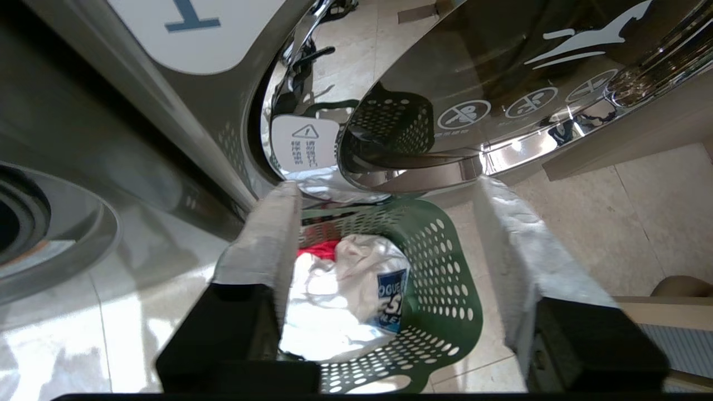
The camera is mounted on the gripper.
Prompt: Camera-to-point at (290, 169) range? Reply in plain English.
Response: The range from the camera to the point at (290, 169) is 37.5 centimeters.

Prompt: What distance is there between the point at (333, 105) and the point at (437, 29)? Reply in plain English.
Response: The point at (437, 29) lies at a distance from the point at (333, 105) of about 9.5 centimeters.

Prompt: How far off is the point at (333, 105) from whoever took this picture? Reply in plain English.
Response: The range from the camera to the point at (333, 105) is 28.9 centimeters.

